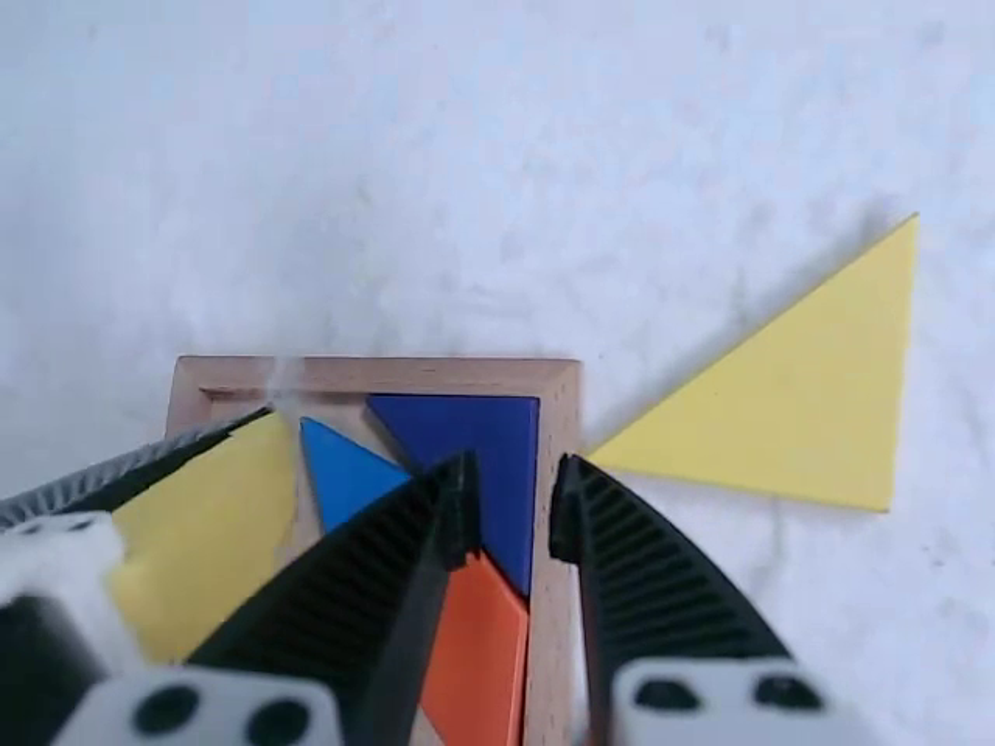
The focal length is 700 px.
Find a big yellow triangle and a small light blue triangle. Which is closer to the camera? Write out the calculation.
Big yellow triangle: at (793, 398), depth ≈ 16.7 cm
Small light blue triangle: at (344, 468), depth ≈ 18.9 cm
Comparison: 16.7 < 18.9
Closer to the camera: big yellow triangle
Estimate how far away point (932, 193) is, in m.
0.171
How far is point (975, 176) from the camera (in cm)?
16.9
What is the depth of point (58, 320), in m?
0.240
